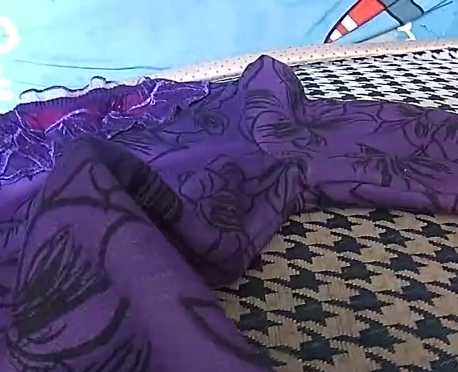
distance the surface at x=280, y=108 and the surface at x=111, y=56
0.259 metres.
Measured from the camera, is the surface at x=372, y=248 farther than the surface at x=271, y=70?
No.
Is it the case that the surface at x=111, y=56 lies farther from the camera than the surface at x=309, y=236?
Yes.
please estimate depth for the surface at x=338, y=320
0.191 metres.
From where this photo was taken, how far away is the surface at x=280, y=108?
0.359 metres.
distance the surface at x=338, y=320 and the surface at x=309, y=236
0.064 metres.
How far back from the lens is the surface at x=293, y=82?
0.385 metres.
